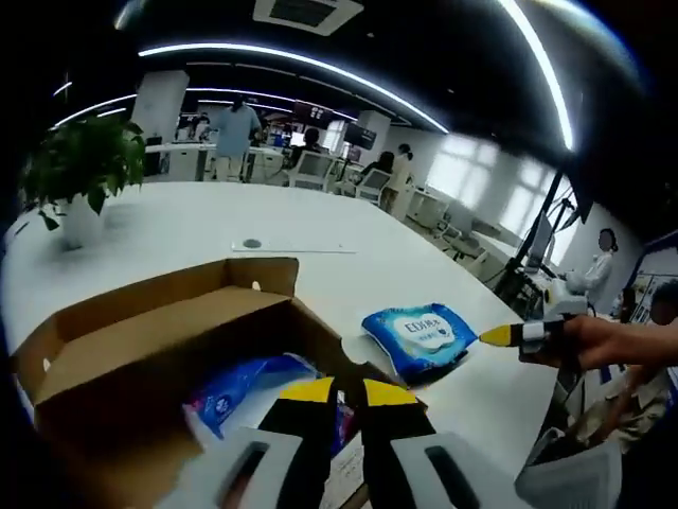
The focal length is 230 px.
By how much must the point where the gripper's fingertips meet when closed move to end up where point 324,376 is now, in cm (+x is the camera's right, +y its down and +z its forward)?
(-2.0, 4.4, 6.6)

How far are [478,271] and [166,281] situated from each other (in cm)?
239.6

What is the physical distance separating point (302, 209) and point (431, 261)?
0.455 m

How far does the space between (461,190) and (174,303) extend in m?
4.833

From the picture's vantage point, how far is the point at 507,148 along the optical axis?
2.989 meters

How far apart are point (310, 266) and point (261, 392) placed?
0.300m

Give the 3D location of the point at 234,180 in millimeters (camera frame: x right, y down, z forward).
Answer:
(-1371, -1126, 2260)

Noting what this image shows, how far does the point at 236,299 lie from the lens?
21.5cm

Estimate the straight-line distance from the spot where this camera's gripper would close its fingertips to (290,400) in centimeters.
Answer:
4.9

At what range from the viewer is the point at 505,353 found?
1.210 ft

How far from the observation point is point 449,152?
4.023 m

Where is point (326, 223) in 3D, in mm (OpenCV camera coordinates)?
(-67, -156, 666)

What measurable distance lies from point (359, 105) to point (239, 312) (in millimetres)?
6135

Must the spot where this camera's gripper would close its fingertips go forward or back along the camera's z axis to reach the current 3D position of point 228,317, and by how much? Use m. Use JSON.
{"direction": "forward", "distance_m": 0.037}

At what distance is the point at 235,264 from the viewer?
279mm

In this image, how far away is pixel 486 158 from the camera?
340.1 cm

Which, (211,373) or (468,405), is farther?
(468,405)

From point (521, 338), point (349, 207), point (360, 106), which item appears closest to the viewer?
point (521, 338)

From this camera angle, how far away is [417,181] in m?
4.677

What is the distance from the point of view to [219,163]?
2047 millimetres

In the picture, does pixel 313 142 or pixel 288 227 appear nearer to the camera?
pixel 288 227

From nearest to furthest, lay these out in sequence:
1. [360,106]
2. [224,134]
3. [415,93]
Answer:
1. [224,134]
2. [415,93]
3. [360,106]

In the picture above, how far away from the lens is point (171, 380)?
0.120m

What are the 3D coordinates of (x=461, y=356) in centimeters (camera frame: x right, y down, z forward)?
(19.1, 13.9, 32.6)

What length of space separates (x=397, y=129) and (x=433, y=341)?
6264mm

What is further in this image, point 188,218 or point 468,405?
point 188,218

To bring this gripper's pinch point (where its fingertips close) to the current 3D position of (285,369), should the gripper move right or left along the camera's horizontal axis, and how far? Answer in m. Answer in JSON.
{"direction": "left", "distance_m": 0.054}
